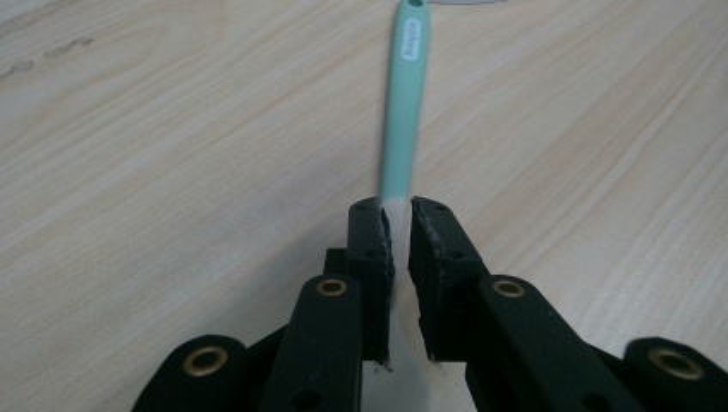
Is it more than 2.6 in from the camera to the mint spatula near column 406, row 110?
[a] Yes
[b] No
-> [a] Yes
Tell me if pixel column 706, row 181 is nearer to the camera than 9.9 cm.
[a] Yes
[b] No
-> [b] No
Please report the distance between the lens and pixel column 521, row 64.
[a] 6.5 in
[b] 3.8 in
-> [a] 6.5 in
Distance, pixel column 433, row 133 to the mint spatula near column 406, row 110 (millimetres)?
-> 14 mm.
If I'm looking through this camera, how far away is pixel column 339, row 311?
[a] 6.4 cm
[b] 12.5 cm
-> [a] 6.4 cm
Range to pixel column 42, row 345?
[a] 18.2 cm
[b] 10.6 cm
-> [b] 10.6 cm
